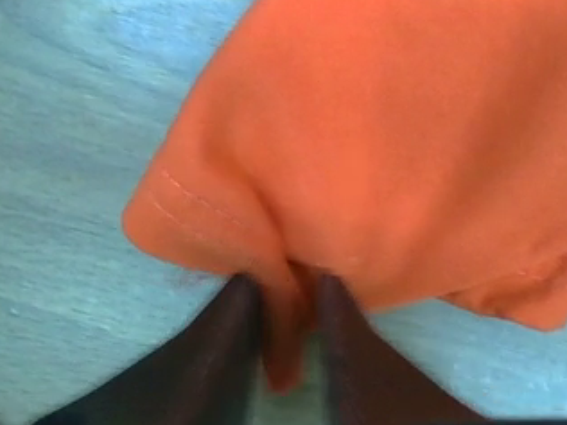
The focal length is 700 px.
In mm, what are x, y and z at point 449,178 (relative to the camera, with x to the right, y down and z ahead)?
(34, -7, 144)

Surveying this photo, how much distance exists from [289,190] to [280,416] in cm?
5.2

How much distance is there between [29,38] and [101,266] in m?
0.05

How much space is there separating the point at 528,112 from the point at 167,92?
0.07 metres

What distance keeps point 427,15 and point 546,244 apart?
53mm

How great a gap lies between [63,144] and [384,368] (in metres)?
0.09

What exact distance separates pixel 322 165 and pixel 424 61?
30mm

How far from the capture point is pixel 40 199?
0.513ft

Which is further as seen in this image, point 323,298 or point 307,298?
point 307,298

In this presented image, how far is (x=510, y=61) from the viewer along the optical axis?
0.14 m

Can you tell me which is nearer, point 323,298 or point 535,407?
point 323,298

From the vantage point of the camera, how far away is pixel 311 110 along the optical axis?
0.14 meters

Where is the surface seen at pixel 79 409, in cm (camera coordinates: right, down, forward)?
(-2.3, 2.2, 8.0)

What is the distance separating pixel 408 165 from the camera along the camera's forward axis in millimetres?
145

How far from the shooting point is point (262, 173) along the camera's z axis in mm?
147

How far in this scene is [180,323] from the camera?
15.8 cm

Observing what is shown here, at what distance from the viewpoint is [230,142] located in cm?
14.5

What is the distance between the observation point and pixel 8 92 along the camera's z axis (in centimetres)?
15.3

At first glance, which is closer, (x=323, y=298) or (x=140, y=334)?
(x=323, y=298)

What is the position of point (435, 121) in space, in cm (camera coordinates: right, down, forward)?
(3.1, -1.9, 14.3)

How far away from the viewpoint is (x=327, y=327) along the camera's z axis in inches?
4.43
